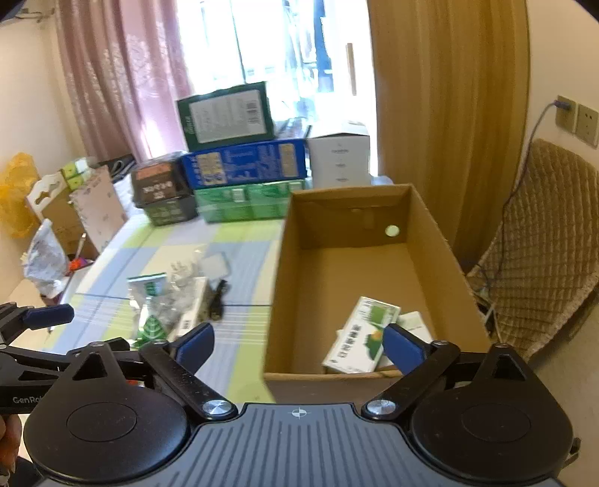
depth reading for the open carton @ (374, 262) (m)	0.48
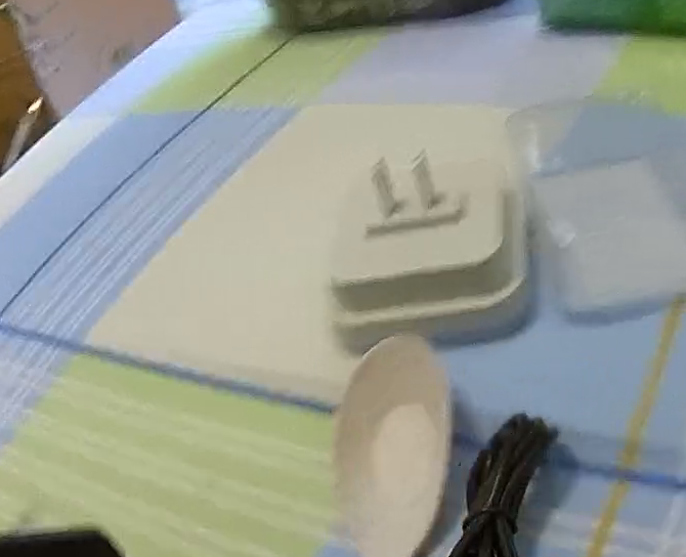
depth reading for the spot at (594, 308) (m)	0.22
